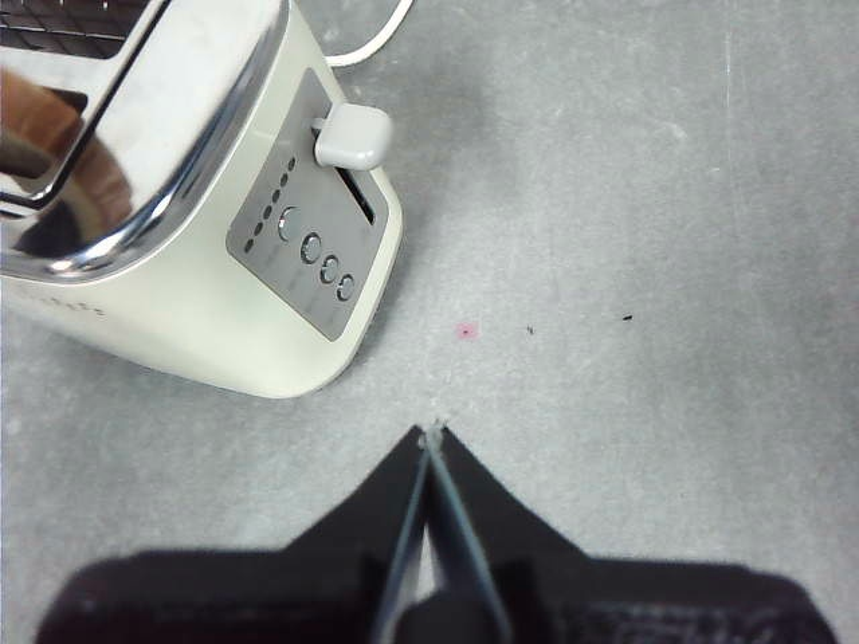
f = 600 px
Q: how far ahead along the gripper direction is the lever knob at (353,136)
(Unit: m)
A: 0.137 m
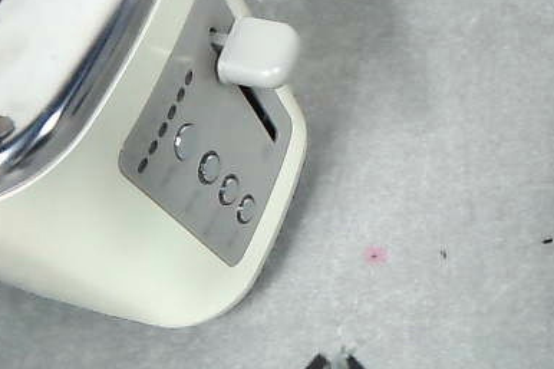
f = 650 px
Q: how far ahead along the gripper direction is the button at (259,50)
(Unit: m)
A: 0.139 m
